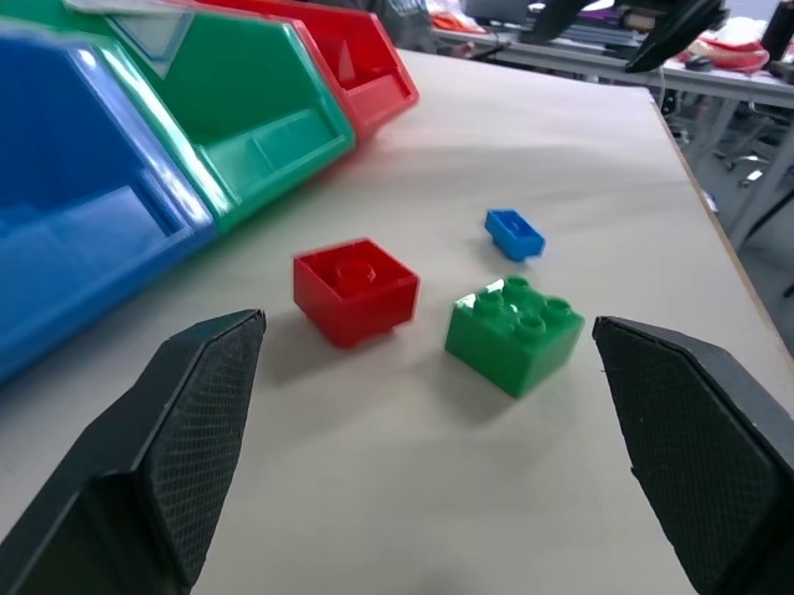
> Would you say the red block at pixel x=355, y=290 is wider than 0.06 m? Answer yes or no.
No
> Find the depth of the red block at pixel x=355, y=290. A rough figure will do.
About 0.16 m
